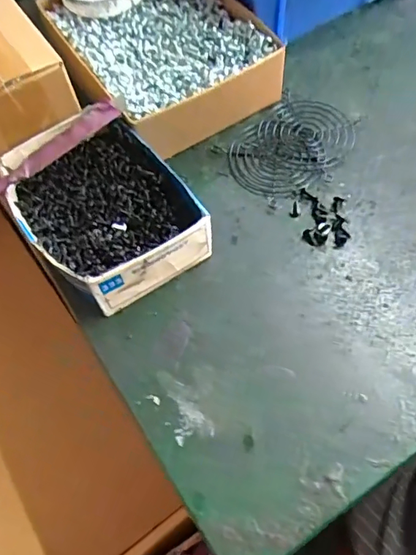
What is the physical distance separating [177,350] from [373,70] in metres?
0.354

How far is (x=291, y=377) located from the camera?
344 mm

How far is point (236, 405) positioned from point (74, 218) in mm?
197

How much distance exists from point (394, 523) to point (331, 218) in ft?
0.890

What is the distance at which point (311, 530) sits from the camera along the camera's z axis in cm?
29.3

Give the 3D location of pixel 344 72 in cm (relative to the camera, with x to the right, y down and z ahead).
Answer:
(13.7, -20.5, 48.5)

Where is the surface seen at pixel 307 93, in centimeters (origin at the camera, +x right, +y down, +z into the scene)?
(9.8, -18.1, 47.8)

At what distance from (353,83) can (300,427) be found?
34.3 cm

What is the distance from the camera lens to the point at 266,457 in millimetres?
315

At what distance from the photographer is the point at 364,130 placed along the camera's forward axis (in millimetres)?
451

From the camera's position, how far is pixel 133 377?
1.147 feet

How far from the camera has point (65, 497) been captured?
0.529 meters

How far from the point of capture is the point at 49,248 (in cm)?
37.5

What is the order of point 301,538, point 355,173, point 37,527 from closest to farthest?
point 301,538 < point 355,173 < point 37,527

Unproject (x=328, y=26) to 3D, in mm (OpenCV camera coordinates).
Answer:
(131, -274, 531)

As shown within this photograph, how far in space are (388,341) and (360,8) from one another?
1.283 ft

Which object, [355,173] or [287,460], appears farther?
[355,173]

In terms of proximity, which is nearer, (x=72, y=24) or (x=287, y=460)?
(x=287, y=460)

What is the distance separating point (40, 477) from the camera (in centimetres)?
53.6

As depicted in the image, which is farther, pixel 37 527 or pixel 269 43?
pixel 37 527

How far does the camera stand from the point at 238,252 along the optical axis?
39.7 centimetres

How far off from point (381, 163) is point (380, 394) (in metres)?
0.217

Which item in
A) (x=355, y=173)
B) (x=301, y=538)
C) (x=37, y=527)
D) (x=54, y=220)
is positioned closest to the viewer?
(x=301, y=538)
